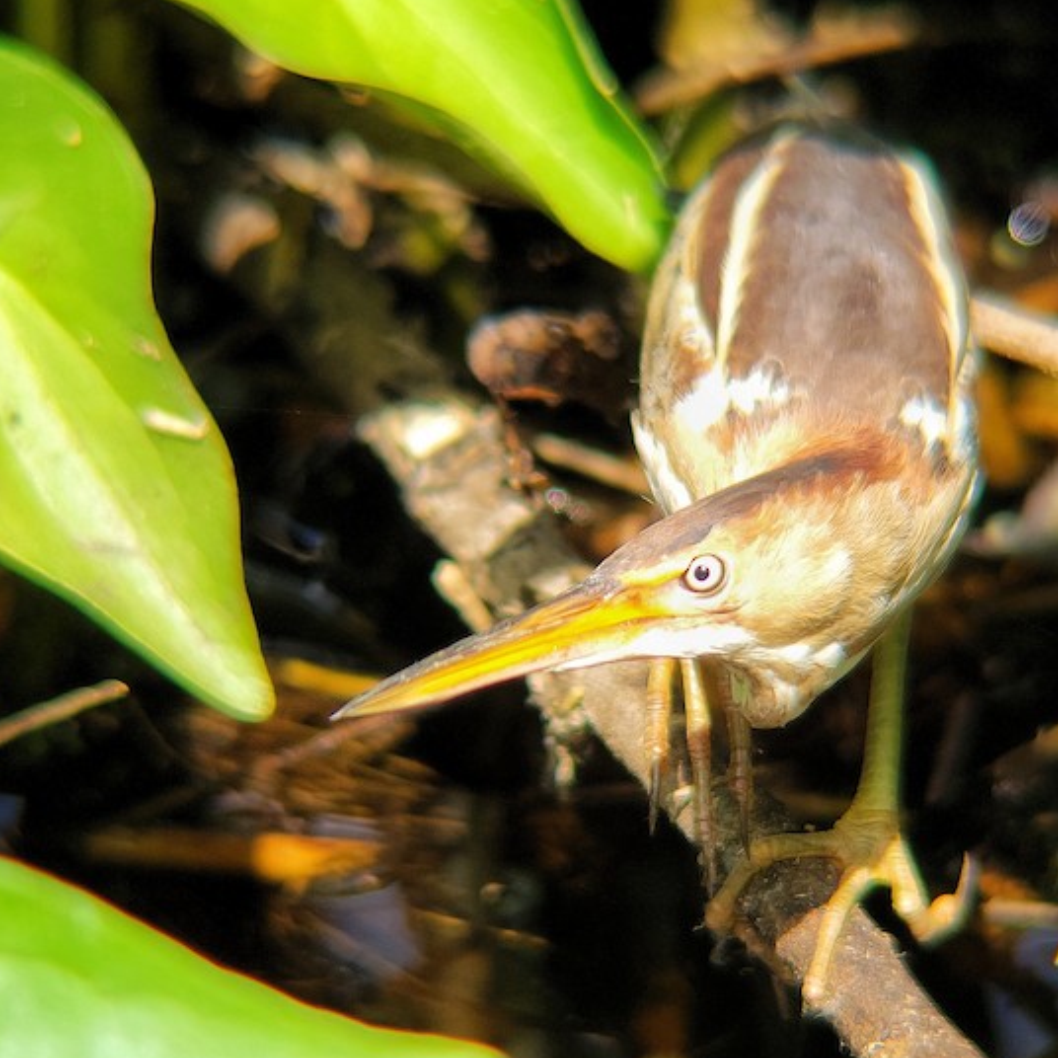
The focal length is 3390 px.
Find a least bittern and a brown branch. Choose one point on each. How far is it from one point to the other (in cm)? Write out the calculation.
Least bittern: pixel (778, 490), depth ≈ 44.4 cm
Brown branch: pixel (778, 897), depth ≈ 43.3 cm
Offset across the image ≈ 5.3 cm
Depth offset = 44.4 - 43.3 = 1.1 cm
Straight-line distance = sqrt(offset across the image^2 + depth offset^2) = sqrt(5.3^2 + 1.1^2) = 5.4 cm
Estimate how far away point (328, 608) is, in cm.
51.9
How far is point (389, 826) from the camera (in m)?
0.48
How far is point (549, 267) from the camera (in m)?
0.56
